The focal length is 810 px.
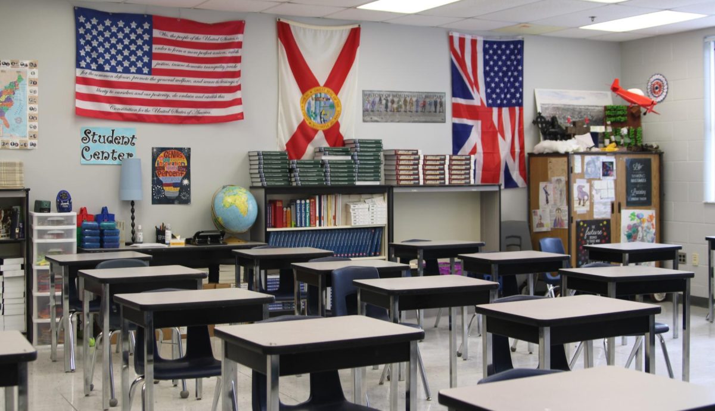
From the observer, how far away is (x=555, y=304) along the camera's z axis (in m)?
4.05

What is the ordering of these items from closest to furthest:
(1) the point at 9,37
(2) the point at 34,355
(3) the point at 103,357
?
(2) the point at 34,355 < (3) the point at 103,357 < (1) the point at 9,37

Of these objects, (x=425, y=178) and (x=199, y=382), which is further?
(x=425, y=178)

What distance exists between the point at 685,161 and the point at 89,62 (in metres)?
6.53

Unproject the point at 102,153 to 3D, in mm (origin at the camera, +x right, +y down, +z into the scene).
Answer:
(-2284, -464, 7203)

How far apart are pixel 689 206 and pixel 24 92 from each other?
7.09 m

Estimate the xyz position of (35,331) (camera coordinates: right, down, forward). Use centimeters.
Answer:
(-262, 102, 656)

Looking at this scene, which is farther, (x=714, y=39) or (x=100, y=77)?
(x=714, y=39)

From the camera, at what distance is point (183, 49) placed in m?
7.49

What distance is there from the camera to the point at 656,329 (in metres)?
5.13

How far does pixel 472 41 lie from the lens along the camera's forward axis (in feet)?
29.6

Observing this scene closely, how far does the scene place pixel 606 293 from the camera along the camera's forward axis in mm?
5180

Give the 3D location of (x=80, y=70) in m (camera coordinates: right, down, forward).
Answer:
(-2.43, -1.18, 7.08)

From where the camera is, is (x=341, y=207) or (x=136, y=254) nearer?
(x=136, y=254)

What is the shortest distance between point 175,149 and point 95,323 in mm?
1738

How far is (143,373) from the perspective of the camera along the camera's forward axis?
4180 millimetres

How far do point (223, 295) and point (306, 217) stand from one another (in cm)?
354

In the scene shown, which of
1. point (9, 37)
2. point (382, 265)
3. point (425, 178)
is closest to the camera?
point (382, 265)

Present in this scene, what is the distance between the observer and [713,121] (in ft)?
29.6

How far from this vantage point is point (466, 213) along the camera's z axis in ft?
29.8

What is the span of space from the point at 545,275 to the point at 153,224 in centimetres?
371

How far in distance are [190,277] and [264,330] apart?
1.94m

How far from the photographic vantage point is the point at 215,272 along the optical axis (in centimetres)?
731
